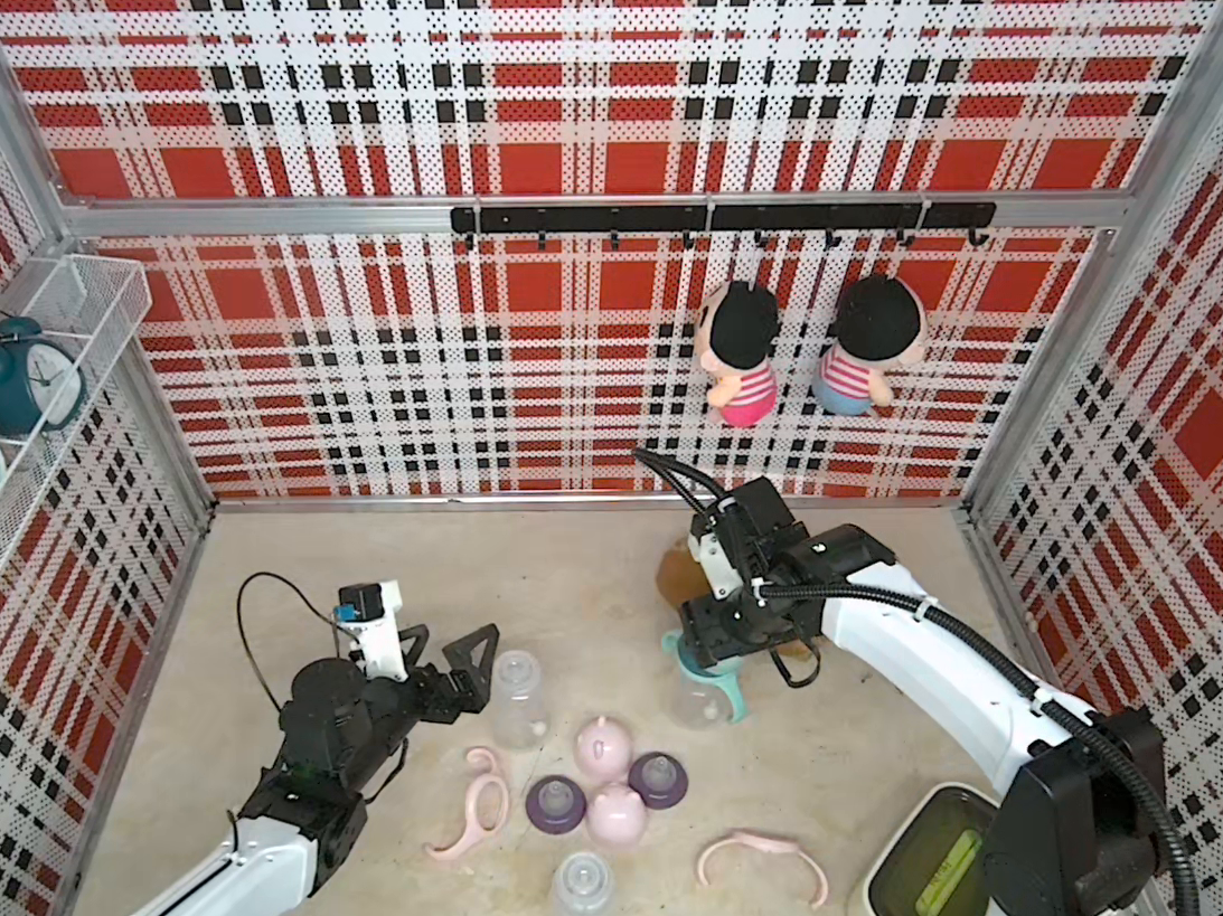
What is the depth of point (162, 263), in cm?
98.0
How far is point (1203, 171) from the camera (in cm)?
84.9
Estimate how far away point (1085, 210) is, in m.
0.909
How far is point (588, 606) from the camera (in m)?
1.120
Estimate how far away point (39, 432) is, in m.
0.719
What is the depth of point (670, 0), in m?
0.773
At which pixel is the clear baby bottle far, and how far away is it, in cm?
(688, 701), 99.6 cm
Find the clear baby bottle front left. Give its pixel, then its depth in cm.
(586, 906), 73.7 cm
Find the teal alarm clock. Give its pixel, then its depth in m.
(25, 380), 0.724 m
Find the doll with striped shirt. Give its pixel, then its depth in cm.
(880, 329), 93.9 cm
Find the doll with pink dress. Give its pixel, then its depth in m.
(739, 322), 0.961 m
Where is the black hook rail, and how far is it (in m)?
(901, 217), 0.902 m
